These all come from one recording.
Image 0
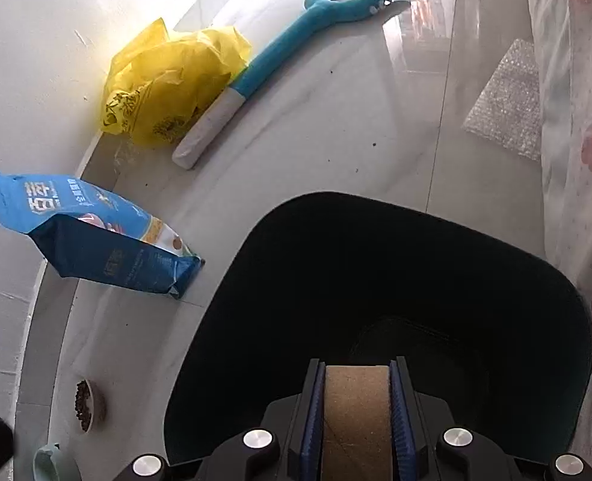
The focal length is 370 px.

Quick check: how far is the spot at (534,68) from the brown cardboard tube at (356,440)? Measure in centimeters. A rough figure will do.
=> Straight line: 70 cm.
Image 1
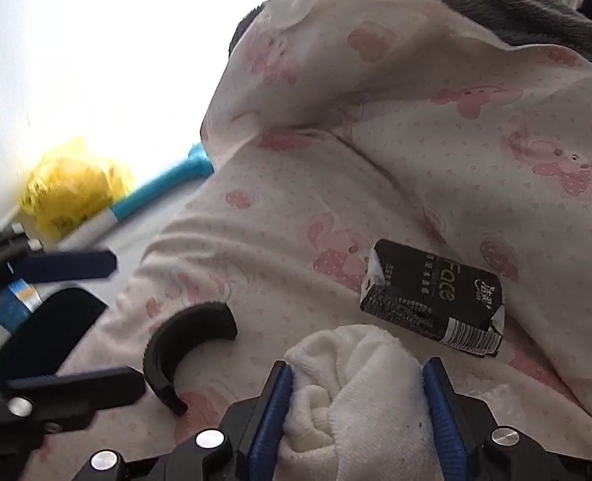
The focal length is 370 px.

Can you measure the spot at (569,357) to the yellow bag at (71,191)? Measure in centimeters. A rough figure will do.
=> Approximately 103 cm.
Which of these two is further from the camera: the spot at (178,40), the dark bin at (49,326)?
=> The spot at (178,40), it's more distant.
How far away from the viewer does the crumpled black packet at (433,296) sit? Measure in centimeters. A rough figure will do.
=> Approximately 16 cm.
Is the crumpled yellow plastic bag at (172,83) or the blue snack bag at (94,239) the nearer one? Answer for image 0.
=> Pretty sure it's the blue snack bag.
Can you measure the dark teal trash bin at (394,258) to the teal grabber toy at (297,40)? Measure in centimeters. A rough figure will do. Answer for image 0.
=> Best guess: 67 cm.
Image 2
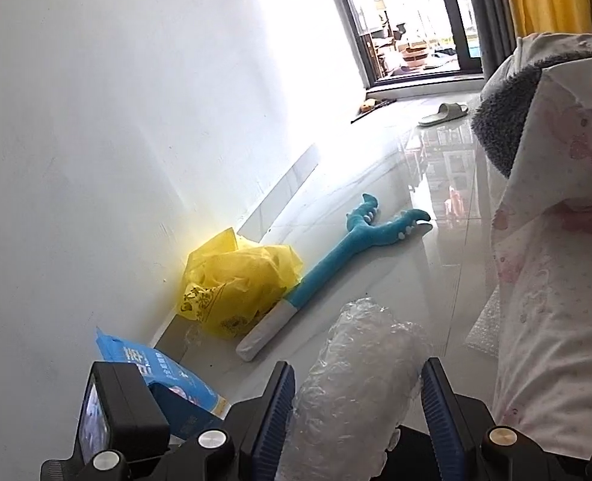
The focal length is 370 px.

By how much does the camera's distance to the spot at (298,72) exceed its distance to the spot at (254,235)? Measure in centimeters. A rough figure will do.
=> 26 cm.
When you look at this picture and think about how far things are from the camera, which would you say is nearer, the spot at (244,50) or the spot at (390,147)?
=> The spot at (244,50) is closer.
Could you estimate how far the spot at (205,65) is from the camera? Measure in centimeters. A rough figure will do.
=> Around 109 cm.
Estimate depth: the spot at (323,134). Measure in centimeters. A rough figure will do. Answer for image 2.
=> The spot at (323,134) sits about 171 cm away.
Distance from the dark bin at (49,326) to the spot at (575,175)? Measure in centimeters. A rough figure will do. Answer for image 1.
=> About 56 cm, straight-line.
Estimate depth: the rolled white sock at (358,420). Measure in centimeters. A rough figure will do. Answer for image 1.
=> Depth: 9 cm.
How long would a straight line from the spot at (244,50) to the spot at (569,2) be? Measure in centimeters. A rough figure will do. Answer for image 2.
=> Straight line: 147 cm.
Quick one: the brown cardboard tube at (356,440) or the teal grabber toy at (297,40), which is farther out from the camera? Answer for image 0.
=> The teal grabber toy is the more distant one.
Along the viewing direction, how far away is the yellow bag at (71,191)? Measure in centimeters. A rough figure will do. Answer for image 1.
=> Maybe 84 cm.
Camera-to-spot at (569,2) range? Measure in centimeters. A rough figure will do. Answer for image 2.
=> The spot at (569,2) sits about 108 cm away.
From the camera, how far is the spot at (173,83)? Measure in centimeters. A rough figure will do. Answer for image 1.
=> Somewhere near 141 cm.
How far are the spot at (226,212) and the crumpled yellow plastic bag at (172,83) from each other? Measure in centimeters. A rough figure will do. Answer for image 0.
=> About 29 cm.
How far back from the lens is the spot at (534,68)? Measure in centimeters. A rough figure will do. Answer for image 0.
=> 52 cm.
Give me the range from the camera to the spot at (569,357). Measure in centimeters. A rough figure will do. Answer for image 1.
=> 14 cm or so.
